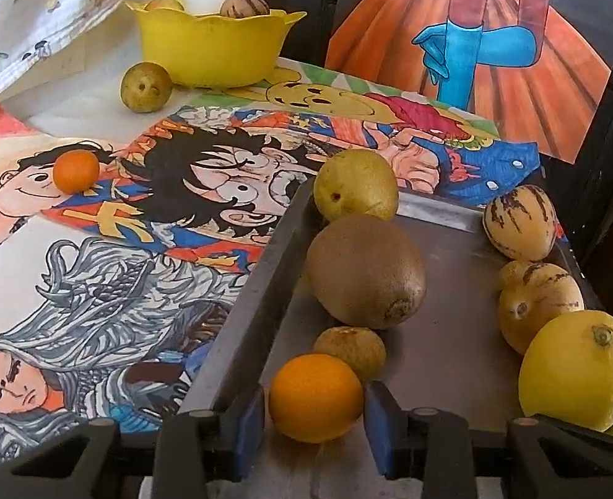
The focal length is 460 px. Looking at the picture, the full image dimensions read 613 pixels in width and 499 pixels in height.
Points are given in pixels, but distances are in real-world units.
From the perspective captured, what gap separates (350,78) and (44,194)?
1.604ft

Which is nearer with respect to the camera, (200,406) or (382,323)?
(200,406)

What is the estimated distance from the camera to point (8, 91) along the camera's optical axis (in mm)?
335

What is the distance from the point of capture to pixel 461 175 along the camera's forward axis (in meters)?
0.395

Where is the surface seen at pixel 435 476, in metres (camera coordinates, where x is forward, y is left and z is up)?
(0.071, -0.023, -0.039)

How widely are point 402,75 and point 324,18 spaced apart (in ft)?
0.620

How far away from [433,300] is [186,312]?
13.4 centimetres

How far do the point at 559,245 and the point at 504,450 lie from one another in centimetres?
26.9

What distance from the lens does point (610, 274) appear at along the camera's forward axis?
0.879 metres

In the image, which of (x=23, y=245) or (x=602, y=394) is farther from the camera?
(x=23, y=245)

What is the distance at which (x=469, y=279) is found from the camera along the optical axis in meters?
0.273

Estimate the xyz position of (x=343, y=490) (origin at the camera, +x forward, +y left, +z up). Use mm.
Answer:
(146, -13, -85)

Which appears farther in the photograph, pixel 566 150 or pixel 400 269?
pixel 566 150

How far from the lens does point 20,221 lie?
9.69 inches

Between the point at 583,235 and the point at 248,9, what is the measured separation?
0.947 metres

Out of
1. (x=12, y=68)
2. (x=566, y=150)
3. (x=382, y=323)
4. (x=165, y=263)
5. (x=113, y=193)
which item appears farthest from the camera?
(x=566, y=150)

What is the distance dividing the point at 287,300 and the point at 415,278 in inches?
2.50

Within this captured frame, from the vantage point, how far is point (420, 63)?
83.2 cm

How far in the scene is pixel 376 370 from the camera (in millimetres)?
180

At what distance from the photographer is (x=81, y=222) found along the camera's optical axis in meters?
0.247

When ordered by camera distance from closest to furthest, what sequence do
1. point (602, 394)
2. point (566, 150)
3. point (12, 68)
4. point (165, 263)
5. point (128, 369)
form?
point (602, 394) < point (128, 369) < point (165, 263) < point (12, 68) < point (566, 150)

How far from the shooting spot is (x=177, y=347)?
0.186 metres

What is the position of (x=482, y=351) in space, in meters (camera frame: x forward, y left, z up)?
(0.219, -0.091, -0.052)
